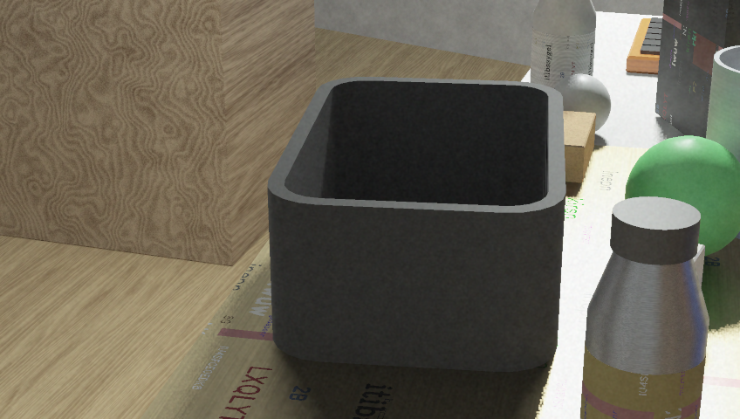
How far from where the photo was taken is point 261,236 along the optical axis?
3119mm

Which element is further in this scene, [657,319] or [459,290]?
[459,290]

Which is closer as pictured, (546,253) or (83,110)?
(546,253)

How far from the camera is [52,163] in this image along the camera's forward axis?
3020 millimetres

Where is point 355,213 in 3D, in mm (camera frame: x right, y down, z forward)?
(-6, 2, 594)

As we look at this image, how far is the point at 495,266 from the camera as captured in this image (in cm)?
59.6

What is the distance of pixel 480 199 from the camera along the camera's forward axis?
2.595 ft

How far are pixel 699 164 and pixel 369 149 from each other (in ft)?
0.641

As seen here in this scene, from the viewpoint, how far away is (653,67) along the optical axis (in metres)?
1.062

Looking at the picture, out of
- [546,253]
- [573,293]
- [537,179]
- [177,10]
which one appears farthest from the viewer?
[177,10]

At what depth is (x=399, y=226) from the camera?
0.594 m

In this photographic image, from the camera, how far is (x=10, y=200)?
10.152 ft

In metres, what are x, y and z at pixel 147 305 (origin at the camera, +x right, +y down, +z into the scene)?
(-0.468, 0.202, 2.796)

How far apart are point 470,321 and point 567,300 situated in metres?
0.095

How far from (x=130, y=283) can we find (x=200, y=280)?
0.496ft

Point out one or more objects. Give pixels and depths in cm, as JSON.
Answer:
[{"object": "bin", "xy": [421, 253], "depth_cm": 59.8}]

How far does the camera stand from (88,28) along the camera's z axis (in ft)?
9.392

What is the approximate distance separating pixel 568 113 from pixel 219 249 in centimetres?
213.4
